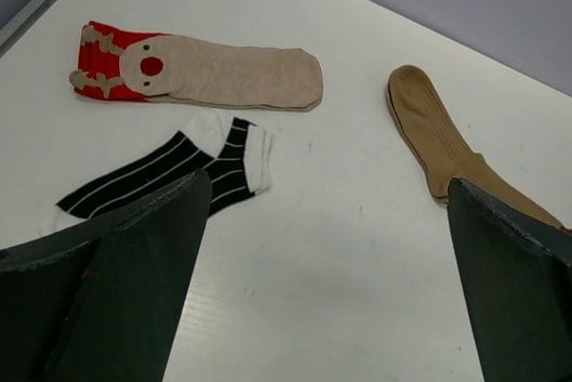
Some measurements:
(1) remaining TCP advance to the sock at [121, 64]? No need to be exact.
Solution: 9 inches.
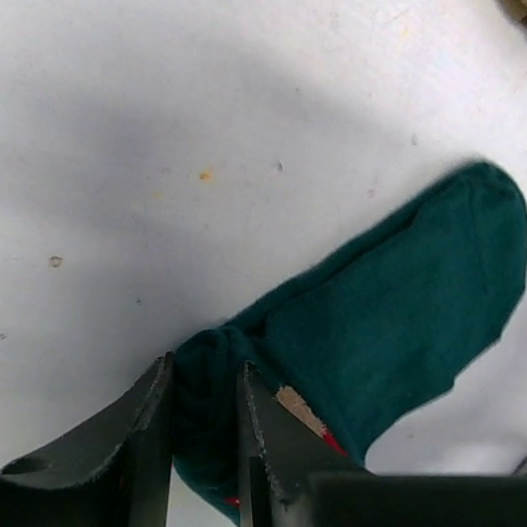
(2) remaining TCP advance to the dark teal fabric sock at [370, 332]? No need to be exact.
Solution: 1 inch.
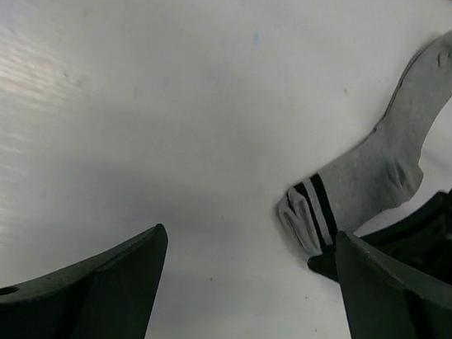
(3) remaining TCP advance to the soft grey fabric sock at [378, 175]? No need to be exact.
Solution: 6 inches.
